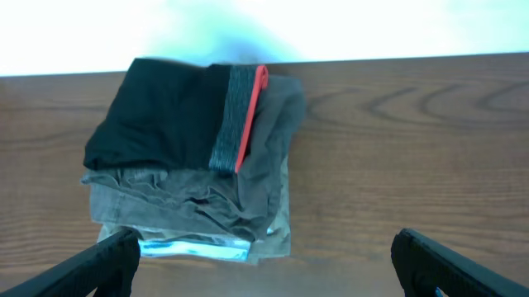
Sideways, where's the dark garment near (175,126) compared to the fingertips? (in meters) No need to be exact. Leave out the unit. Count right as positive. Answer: -0.13
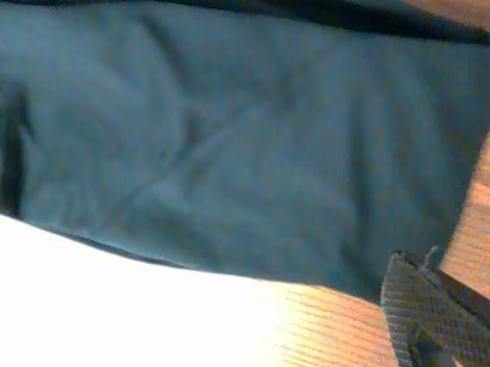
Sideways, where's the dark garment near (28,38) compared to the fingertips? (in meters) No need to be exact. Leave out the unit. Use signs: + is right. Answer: -0.08
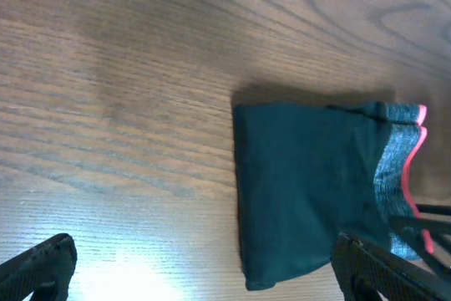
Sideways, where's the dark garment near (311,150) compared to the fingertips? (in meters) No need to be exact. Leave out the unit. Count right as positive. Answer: 0.12
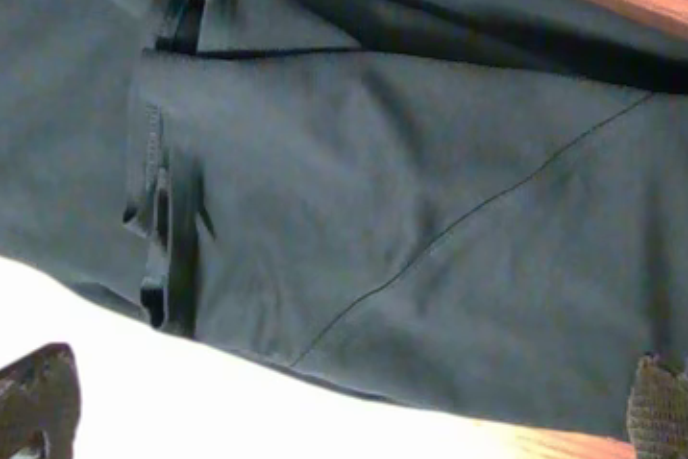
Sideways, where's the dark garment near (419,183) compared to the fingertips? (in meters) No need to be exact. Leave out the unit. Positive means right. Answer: 0.02
